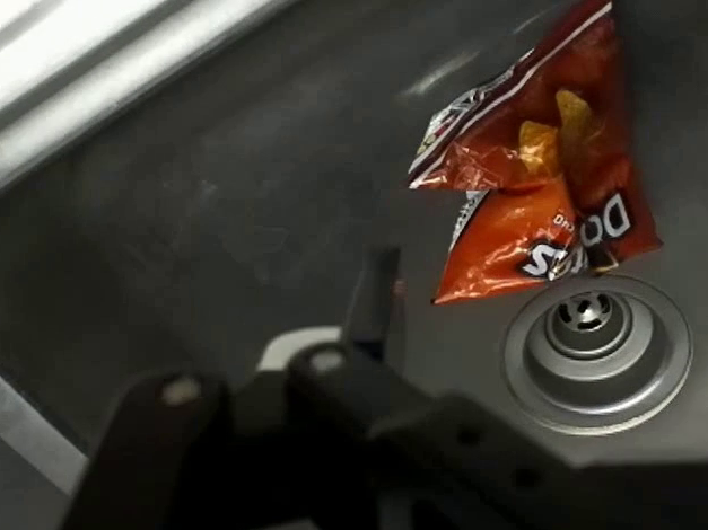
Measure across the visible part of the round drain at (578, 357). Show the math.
Real size ≈ 11.5 cm
Endpoints: (502, 367), (690, 343)
Size in the image = √((690 - 502)² + (367 - 343)²) = 190 px
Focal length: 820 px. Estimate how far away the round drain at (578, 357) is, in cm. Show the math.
Depth = focal length × real size / size in the image = 820 × 11.5 / 190 = 49.6 cm
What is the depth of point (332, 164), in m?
0.434
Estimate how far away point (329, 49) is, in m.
0.406
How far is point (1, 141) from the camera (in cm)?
28.9
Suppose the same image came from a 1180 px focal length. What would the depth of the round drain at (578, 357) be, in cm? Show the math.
Depth = focal length × real size / size in the image = 1180 × 11.5 / 190 = 71.4 cm
